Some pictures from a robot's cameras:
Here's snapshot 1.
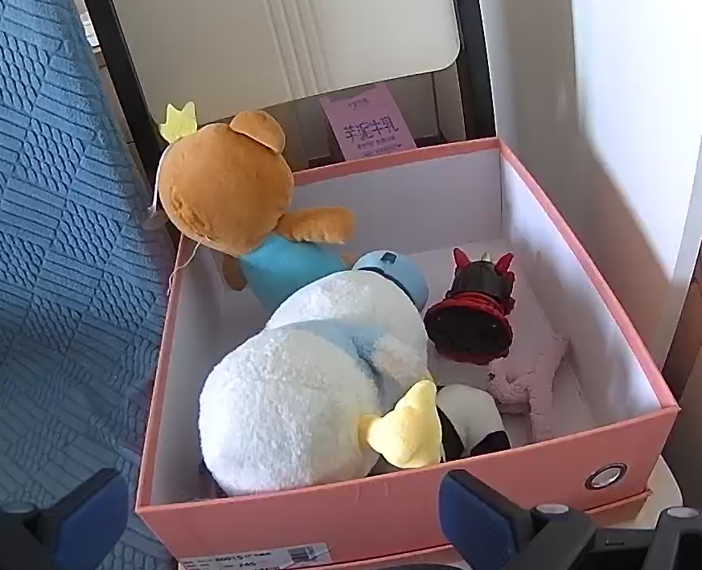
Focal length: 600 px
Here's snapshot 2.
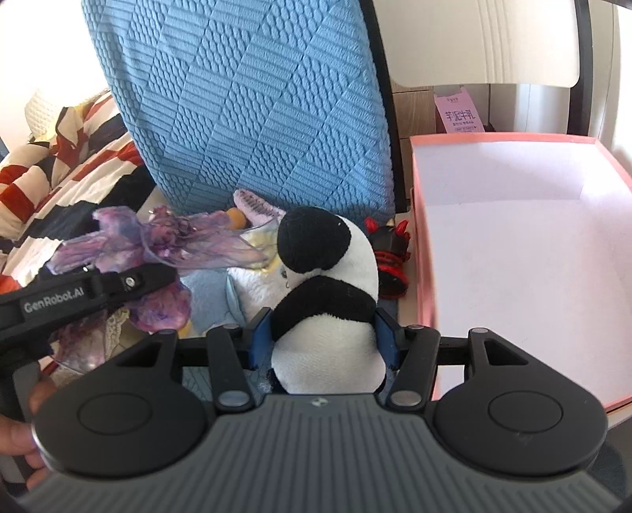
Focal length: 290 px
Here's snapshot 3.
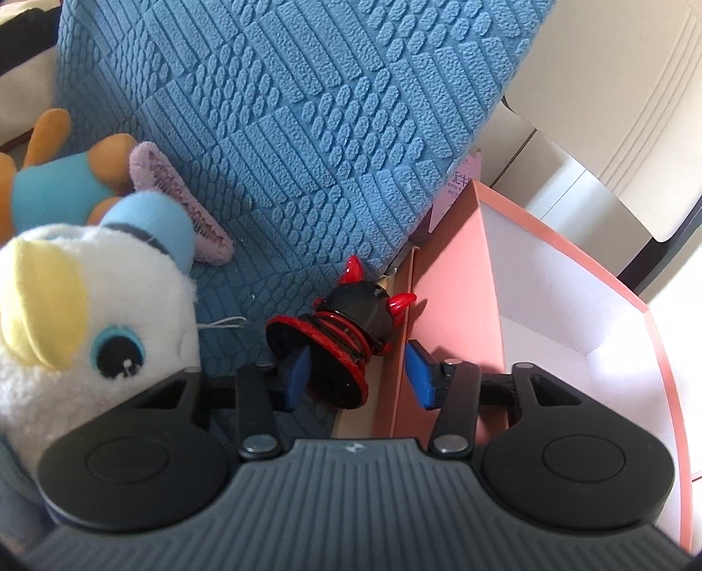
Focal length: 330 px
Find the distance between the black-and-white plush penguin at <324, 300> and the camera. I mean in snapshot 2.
11.5 cm
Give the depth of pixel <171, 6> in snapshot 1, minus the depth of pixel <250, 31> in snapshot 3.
33.0 cm
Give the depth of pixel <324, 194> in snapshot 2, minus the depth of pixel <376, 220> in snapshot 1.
-20.9 cm
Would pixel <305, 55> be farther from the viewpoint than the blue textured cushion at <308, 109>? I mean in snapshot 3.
no
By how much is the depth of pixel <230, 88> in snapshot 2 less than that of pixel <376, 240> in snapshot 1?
31.2 cm
